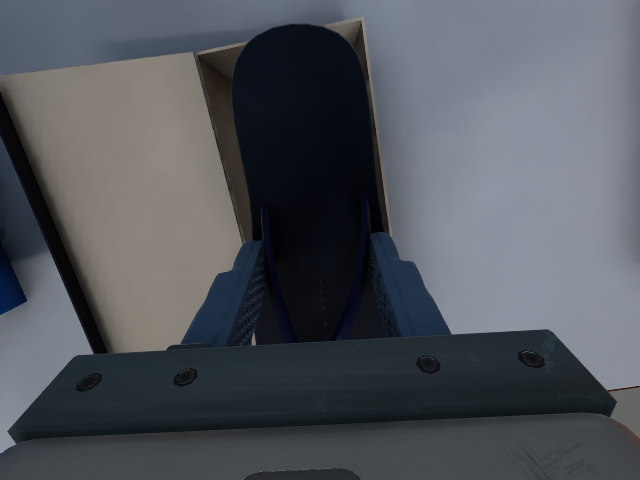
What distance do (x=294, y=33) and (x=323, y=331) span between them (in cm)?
14.6

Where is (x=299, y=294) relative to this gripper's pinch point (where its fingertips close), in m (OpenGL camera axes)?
(-0.010, -0.022, -0.013)

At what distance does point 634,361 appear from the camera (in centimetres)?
33.2

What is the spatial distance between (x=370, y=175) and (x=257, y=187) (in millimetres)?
55

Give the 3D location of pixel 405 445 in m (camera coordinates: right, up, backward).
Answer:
(0.014, -0.033, -0.052)

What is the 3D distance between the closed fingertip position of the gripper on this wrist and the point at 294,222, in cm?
2.0

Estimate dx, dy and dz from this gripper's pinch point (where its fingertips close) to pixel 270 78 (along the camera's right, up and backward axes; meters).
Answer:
(-0.021, 0.080, 0.015)

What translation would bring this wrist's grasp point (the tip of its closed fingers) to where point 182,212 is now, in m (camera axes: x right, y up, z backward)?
(-0.086, 0.025, -0.047)

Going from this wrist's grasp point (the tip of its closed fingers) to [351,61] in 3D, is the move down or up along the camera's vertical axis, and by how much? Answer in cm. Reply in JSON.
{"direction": "up", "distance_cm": 8.6}

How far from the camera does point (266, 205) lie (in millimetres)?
162

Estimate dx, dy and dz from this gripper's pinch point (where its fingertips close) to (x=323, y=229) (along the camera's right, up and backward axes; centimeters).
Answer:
(0.3, 1.2, -0.4)

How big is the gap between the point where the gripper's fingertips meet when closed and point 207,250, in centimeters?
9.2

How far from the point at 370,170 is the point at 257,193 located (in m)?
0.056

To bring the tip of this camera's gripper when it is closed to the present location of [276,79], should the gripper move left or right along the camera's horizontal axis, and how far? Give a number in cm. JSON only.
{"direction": "left", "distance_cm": 1.8}

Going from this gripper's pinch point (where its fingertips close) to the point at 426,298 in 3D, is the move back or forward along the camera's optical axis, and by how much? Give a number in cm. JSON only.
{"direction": "back", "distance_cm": 5.6}

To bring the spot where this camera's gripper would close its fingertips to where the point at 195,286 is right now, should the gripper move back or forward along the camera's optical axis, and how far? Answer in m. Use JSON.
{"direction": "forward", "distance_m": 0.059}

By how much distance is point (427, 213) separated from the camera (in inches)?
11.54

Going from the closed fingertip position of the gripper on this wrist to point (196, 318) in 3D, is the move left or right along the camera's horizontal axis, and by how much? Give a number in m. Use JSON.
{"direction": "left", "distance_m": 0.039}

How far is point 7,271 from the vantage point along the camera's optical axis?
306 mm

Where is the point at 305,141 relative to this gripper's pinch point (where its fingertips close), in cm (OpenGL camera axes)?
(-0.5, 5.4, 0.8)
